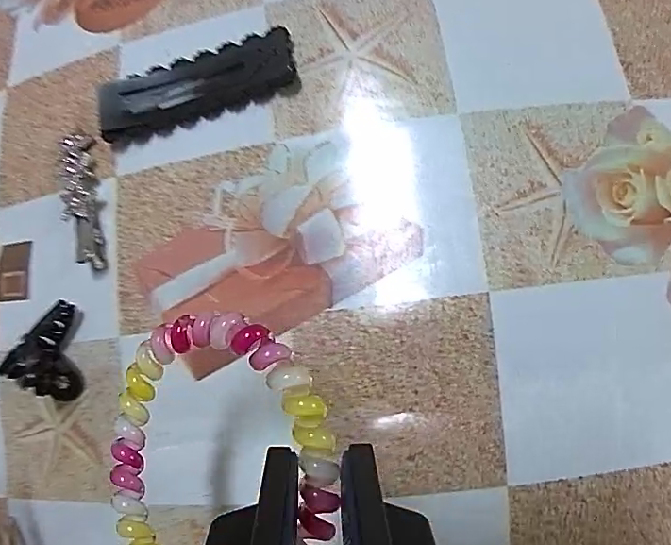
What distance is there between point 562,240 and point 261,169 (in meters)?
0.108

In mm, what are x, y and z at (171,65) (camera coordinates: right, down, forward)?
(-64, -83, 215)

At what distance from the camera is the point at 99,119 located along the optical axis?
8.34 inches

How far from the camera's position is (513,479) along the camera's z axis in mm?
171

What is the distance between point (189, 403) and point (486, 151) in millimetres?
136

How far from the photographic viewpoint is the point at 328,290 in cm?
19.4

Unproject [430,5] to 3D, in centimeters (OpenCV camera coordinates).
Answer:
(3.7, -10.4, 20.7)

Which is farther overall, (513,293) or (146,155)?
(146,155)

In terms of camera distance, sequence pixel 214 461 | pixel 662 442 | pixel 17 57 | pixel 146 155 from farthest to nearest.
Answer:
1. pixel 17 57
2. pixel 146 155
3. pixel 214 461
4. pixel 662 442

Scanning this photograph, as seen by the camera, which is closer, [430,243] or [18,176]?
[430,243]

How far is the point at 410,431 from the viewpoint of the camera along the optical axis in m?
0.181

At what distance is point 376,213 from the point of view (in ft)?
0.642

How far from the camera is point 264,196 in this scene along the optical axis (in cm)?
20.4

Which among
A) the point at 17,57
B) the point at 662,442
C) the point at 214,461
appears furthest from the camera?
the point at 17,57

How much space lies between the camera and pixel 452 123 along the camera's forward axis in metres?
0.197

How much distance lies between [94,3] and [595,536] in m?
0.303

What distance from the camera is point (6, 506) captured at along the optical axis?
202 mm

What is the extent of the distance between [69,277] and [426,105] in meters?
0.151

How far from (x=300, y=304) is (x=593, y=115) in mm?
124

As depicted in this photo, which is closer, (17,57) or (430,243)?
(430,243)

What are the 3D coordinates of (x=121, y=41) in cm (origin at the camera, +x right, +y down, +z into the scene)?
(-9.3, -10.4, 23.1)

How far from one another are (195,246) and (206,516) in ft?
0.316

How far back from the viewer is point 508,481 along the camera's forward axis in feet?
0.562
